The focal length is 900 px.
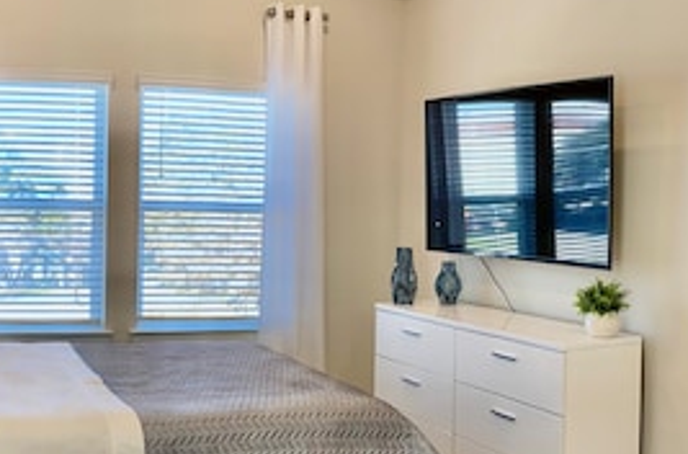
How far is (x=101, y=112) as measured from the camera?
481 centimetres

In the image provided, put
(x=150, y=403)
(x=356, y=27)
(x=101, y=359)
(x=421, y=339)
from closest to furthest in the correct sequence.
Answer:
(x=150, y=403) < (x=101, y=359) < (x=421, y=339) < (x=356, y=27)

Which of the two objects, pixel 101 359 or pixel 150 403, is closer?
pixel 150 403

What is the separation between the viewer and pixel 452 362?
4287 millimetres

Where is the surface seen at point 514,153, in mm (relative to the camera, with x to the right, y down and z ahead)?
(771, -341, 4462)

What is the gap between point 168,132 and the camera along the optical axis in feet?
16.3

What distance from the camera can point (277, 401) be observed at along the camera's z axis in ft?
9.52

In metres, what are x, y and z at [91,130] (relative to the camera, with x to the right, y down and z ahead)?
(-1.39, -0.53, 4.80)

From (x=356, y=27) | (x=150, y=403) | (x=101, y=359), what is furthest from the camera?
(x=356, y=27)

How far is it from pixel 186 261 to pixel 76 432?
2.59 metres

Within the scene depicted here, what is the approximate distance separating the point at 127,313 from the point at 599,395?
2.46 metres

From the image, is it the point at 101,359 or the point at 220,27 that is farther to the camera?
the point at 220,27

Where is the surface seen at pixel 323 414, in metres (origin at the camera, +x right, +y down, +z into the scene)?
(-0.07, 0.59, 2.85)

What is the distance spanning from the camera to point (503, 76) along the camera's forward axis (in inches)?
190

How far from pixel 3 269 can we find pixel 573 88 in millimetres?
2946

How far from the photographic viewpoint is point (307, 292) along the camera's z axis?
5.14m

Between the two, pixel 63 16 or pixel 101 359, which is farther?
pixel 63 16

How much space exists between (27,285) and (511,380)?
2.52 meters

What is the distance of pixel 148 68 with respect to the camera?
4926mm

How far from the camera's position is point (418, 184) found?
5.51m

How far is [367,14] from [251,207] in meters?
1.36

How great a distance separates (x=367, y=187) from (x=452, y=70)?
2.73 feet

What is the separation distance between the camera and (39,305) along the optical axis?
15.4 feet
